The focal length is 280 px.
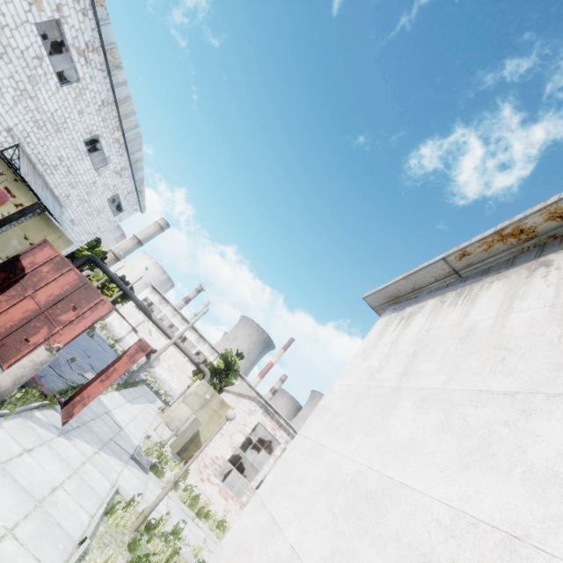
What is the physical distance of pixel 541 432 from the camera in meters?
2.58

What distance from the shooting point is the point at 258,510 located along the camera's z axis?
5008mm

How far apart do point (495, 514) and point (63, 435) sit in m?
9.80

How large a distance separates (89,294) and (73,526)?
6367mm

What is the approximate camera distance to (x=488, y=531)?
2.31m

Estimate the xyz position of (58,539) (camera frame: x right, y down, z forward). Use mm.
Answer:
(-3815, 4418, 4816)

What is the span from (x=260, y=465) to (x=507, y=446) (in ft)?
78.8

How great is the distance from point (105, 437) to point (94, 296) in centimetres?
517

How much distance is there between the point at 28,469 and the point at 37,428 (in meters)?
1.78

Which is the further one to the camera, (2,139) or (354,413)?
(2,139)

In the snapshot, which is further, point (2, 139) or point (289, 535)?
point (2, 139)

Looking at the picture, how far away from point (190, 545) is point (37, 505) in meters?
5.76

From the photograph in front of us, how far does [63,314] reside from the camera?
29.4 ft

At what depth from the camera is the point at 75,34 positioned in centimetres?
1297

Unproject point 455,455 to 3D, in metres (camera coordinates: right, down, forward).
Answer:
(1.87, 1.87, 3.03)

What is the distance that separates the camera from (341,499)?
3756mm

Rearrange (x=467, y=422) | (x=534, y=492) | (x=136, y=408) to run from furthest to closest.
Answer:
(x=136, y=408), (x=467, y=422), (x=534, y=492)

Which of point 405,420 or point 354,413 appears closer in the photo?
point 405,420

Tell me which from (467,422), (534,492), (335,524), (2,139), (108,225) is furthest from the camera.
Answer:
(108,225)

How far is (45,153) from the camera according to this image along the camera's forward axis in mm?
16234

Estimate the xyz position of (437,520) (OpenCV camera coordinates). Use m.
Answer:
(1.48, 2.26, 2.66)

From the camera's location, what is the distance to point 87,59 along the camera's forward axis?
14.1 meters

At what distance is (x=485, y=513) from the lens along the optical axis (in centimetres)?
242
